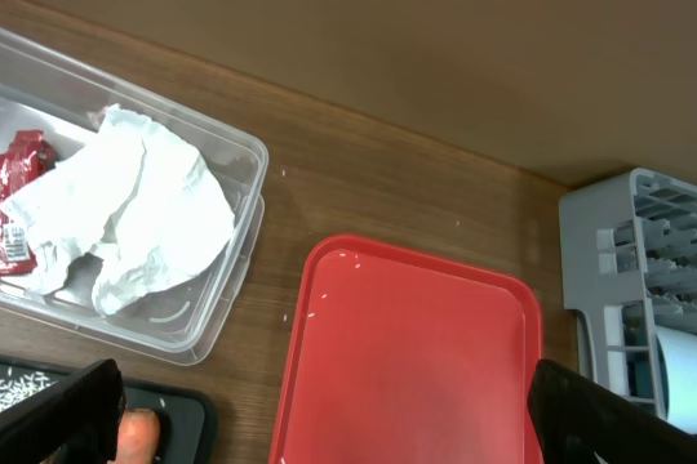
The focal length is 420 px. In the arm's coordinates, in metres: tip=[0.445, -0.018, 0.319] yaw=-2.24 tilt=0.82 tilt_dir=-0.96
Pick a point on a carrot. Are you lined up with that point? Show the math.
Carrot: pixel (138, 437)
Spot straight below the gripper: (225, 372)
Gap right in the image ≈ -0.065 m
Gap up in the image ≈ -0.050 m
Image right, in the arm's axes = (cos(yaw), sin(yaw)) = (cos(-2.24), sin(-2.24)) = (-0.620, -0.784)
Image up, in the arm's axes = (-sin(yaw), cos(yaw)) = (0.784, -0.620)
Move = gap right × image right + gap up × image up = -0.065 × (-0.620, -0.784) + (-0.050) × (0.784, -0.620) = (0.001, 0.082) m
Target = tip + move = (0.445, -0.018) + (0.001, 0.082) = (0.446, 0.064) m
Length of the move = √(0.001² + 0.082²) = 0.082 m
Lined up (within 0.02 m)? 0.082 ≥ 0.02, so no
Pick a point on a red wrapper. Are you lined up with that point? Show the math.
Red wrapper: pixel (23, 163)
Spot straight below the gripper: (225, 372)
Gap right in the image ≈ -0.190 m
Gap up in the image ≈ 0.172 m
Image right, in the arm's axes = (cos(yaw), sin(yaw)) = (cos(-2.24), sin(-2.24)) = (-0.620, -0.784)
Image up, in the arm's axes = (-sin(yaw), cos(yaw)) = (0.784, -0.620)
Move = gap right × image right + gap up × image up = -0.190 × (-0.620, -0.784) + 0.172 × (0.784, -0.620) = (0.253, 0.042) m
Target = tip + move = (0.445, -0.018) + (0.253, 0.042) = (0.698, 0.024) m
Length of the move = √(0.253² + 0.042²) = 0.256 m
Lined up (within 0.02 m)? 0.256 ≥ 0.02, so no
